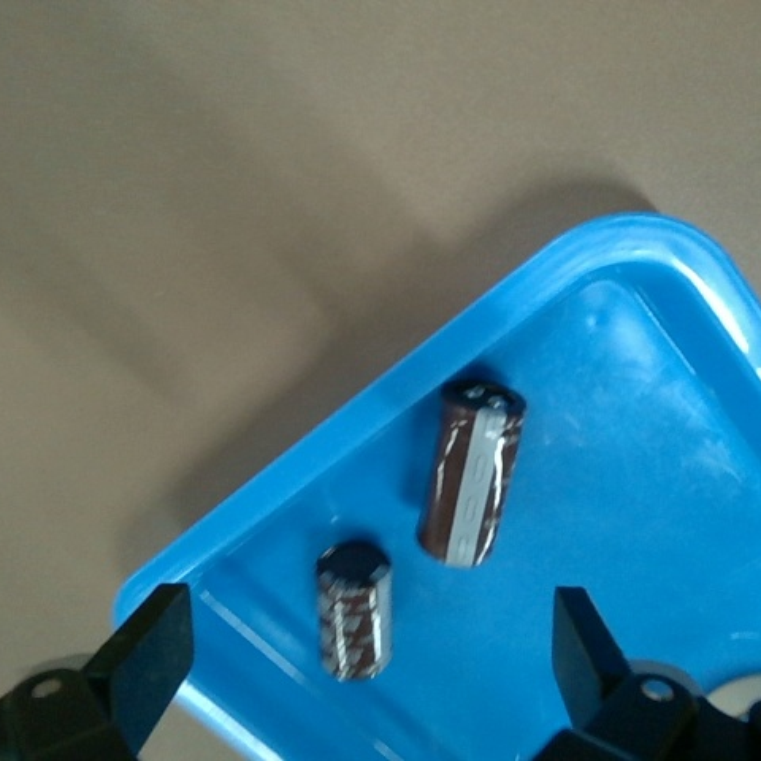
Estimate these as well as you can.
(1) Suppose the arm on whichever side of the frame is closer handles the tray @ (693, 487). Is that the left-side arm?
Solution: no
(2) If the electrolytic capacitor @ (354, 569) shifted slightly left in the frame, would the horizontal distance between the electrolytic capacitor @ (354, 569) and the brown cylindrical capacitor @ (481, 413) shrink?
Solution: no
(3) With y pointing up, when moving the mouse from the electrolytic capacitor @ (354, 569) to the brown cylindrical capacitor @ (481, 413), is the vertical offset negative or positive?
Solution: positive
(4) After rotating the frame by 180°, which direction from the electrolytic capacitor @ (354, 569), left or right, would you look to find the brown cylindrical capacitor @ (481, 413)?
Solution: left
